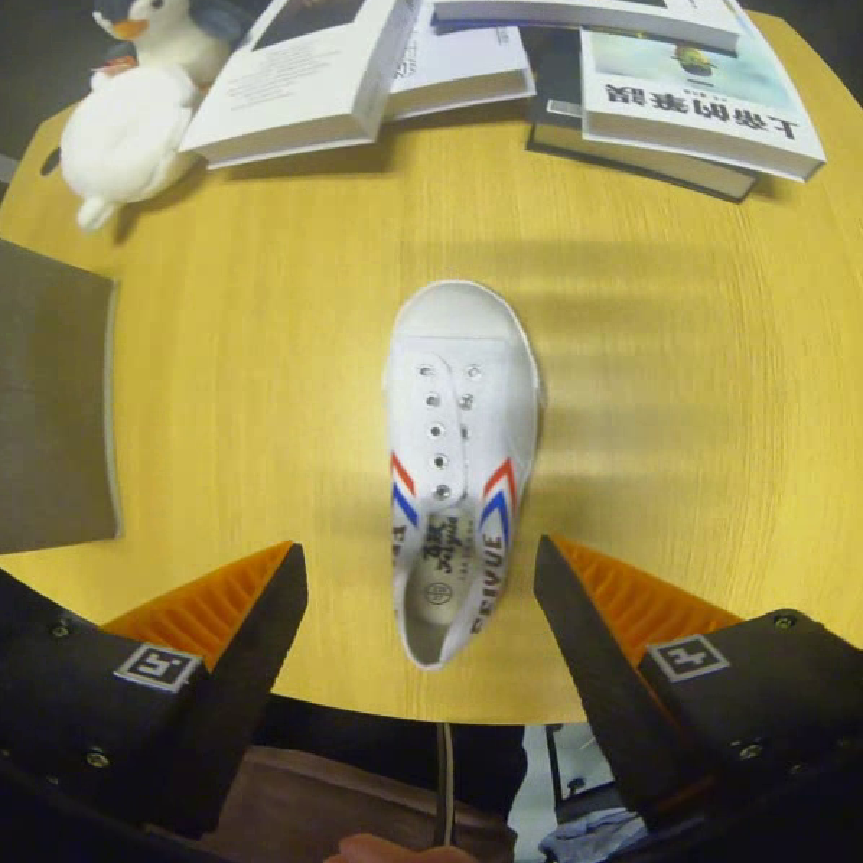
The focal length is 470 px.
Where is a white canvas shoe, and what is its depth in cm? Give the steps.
Pixel: (459, 461)
Opposite edges: (390, 477), (531, 471)
Size in pixels = √((531 − 390)² + (477 − 471)²) = 141 px
Actual size ≈ 7.3 cm
Distance = focal length × actual size / size in pixels = 470 × 7.3 / 141 = 24.3 cm
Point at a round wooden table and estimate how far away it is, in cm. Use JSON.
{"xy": [707, 374], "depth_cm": 25.6}
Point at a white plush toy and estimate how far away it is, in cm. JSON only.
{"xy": [123, 143], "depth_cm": 29.6}
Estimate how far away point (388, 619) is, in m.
0.267
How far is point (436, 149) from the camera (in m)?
0.332
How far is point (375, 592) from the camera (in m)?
0.274
